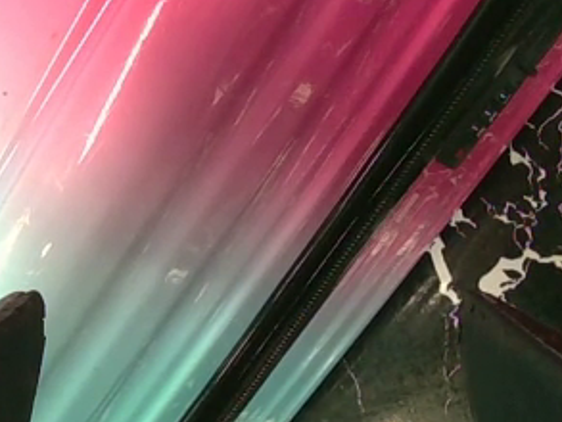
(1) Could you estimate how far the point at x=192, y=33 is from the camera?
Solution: The point at x=192, y=33 lies at roughly 164 mm from the camera.
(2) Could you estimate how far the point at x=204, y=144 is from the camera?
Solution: The point at x=204, y=144 lies at roughly 183 mm from the camera.
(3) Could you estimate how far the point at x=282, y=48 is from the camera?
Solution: The point at x=282, y=48 lies at roughly 181 mm from the camera.
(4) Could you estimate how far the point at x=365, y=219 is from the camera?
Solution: The point at x=365, y=219 lies at roughly 255 mm from the camera.
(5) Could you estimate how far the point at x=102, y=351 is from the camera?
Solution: The point at x=102, y=351 lies at roughly 206 mm from the camera.
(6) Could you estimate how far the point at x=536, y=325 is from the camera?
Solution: The point at x=536, y=325 lies at roughly 123 mm from the camera.
